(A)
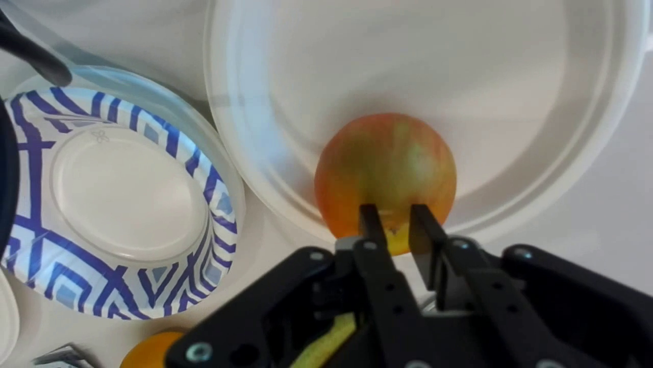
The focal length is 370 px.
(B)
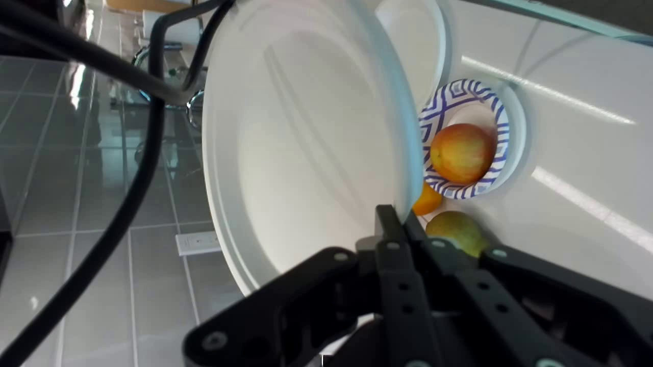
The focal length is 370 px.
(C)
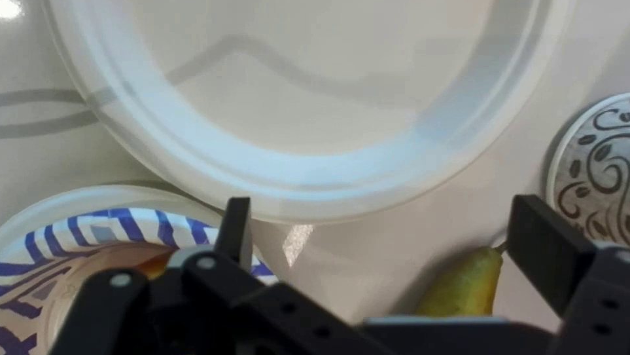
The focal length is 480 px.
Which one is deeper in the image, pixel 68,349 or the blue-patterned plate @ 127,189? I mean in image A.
pixel 68,349
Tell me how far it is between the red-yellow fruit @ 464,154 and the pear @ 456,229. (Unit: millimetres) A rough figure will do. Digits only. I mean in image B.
98
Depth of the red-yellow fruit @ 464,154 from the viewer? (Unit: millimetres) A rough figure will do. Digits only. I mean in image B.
454
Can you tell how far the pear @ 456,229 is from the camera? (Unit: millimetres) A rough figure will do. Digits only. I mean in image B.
475
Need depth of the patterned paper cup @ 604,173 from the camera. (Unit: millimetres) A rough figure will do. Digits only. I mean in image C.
228
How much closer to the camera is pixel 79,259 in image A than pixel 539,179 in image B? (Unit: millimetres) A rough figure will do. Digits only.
167
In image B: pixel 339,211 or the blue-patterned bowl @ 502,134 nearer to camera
pixel 339,211
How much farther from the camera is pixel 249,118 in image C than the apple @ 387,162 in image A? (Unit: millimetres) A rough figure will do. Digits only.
46
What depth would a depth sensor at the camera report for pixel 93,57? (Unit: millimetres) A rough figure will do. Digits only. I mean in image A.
208
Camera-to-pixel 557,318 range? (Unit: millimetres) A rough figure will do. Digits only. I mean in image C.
282
